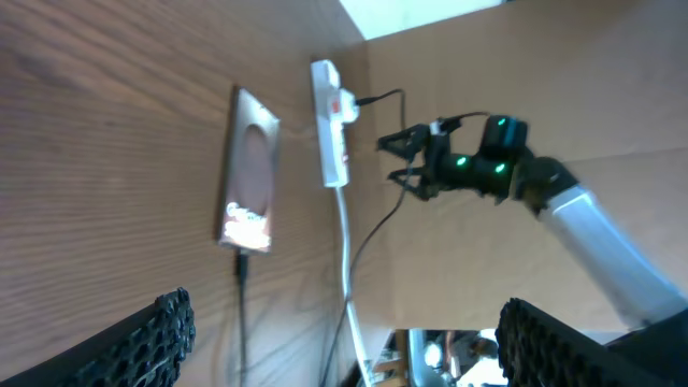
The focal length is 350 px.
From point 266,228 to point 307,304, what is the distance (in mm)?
150

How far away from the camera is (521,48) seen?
84.1 centimetres

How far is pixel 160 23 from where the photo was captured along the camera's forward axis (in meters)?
0.27

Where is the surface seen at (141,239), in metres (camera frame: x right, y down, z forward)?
(-0.141, 0.031, 0.238)

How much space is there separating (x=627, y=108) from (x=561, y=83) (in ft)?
0.48

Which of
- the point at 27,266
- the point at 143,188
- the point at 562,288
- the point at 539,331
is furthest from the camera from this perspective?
the point at 562,288

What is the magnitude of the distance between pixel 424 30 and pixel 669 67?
1.775 feet

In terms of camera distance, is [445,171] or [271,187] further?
[445,171]

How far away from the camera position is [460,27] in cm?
88.7

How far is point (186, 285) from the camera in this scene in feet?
0.89

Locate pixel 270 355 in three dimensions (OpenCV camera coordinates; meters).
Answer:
(-0.081, 0.172, 0.369)

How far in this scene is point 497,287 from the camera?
880mm

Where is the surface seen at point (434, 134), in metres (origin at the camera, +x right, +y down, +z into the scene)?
(0.143, -0.095, 0.568)

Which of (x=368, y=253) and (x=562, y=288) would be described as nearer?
(x=368, y=253)

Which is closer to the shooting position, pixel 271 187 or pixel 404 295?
pixel 271 187

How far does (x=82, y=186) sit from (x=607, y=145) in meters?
0.96

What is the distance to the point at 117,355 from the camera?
70mm

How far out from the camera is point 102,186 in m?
0.21

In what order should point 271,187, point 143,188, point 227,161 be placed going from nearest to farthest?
point 143,188 → point 227,161 → point 271,187

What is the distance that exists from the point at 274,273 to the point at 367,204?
0.43 meters

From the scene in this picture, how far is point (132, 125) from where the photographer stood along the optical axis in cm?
24.1

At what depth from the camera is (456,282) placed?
914mm

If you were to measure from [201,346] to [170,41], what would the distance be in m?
0.25
